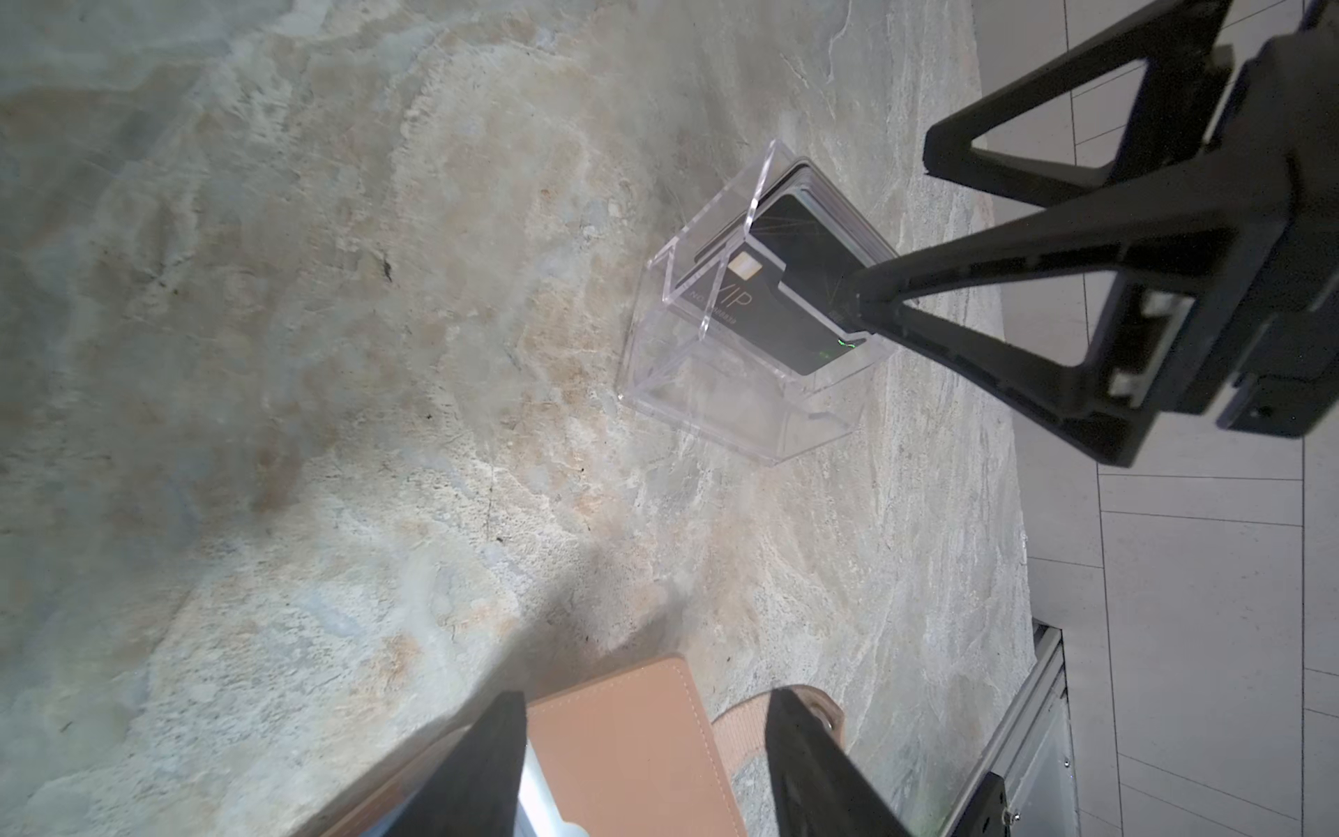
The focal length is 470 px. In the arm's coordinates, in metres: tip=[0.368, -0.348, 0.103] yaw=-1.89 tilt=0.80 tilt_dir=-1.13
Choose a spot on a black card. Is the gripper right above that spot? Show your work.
Black card: at (790, 290)
Going straight down, the gripper lands at: (504, 604)
Error right in the image ≈ 0.087 m
Error up in the image ≈ 0.107 m
Image right, in the arm's axes = (cos(yaw), sin(yaw)) = (cos(-1.89), sin(-1.89)) = (-0.314, -0.949)
Image up, in the arm's axes = (-sin(yaw), cos(yaw)) = (0.949, -0.314)
Move = error right · image right + error up · image up = 0.087 · (-0.314, -0.949) + 0.107 · (0.949, -0.314) = (0.074, -0.116) m
Target = tip + move = (0.368, -0.348) + (0.074, -0.116) = (0.442, -0.464) m
Length of the move = √(0.074² + (-0.116)²) = 0.138 m
Lined up (within 0.02 m)? 0.138 ≥ 0.02, so no
